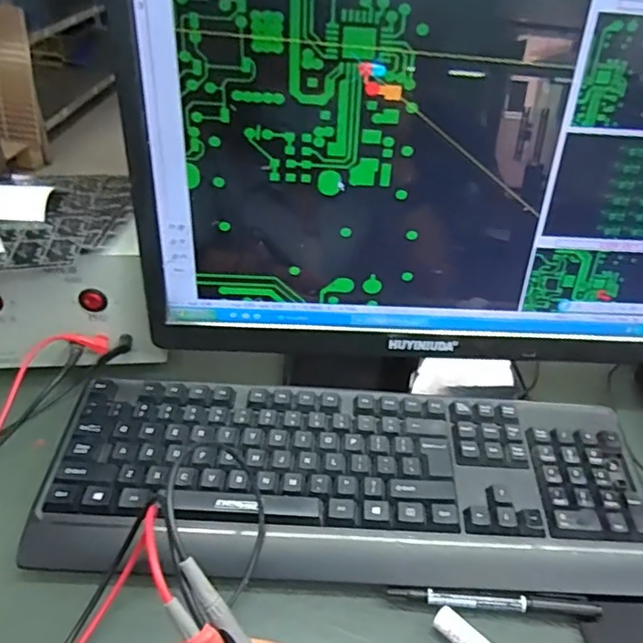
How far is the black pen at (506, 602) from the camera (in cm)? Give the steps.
Edges: (387, 595), (602, 611)
True size across the line of sight: about 14.4 cm
Apparent size = sqrt((602 - 387)^2 + (611 - 595)^2) = 216 px
Focal length: about 580 px
Distance = focal length * true size / apparent size = 580 * 14.4 / 216 = 38.7 cm
